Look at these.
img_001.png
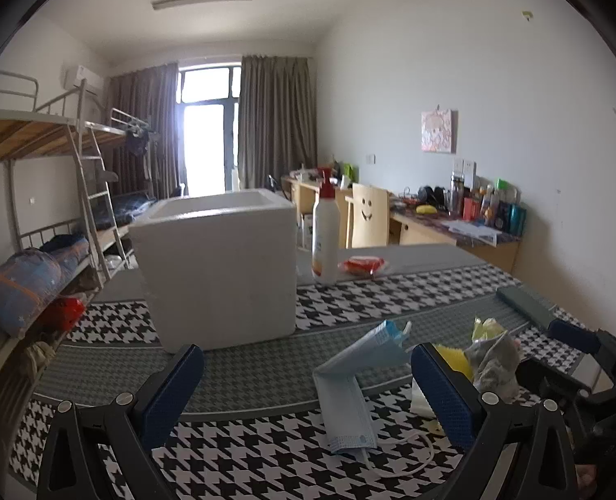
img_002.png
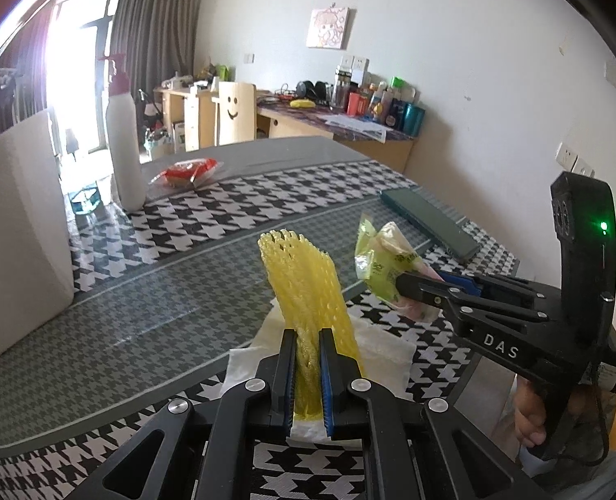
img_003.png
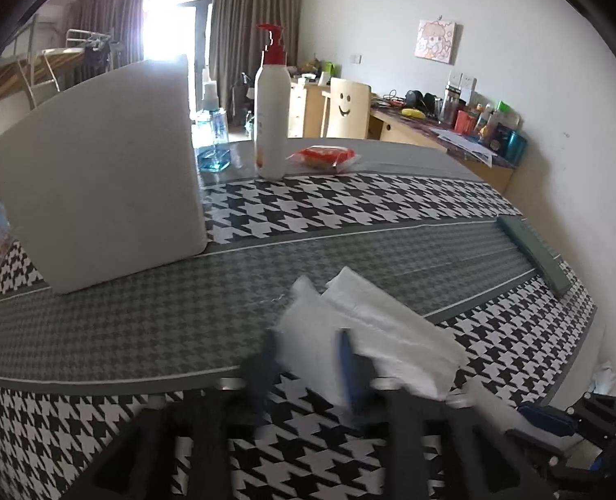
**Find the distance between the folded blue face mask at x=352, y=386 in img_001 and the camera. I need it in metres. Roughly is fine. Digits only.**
0.2

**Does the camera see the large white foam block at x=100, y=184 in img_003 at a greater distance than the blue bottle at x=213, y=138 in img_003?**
no

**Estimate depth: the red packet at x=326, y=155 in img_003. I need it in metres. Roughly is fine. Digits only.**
0.3

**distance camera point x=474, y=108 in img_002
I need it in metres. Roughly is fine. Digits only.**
0.7

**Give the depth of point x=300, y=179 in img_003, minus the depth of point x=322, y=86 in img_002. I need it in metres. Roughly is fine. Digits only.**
-0.8

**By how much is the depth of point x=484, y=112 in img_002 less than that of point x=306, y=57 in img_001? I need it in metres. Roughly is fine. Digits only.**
2.3

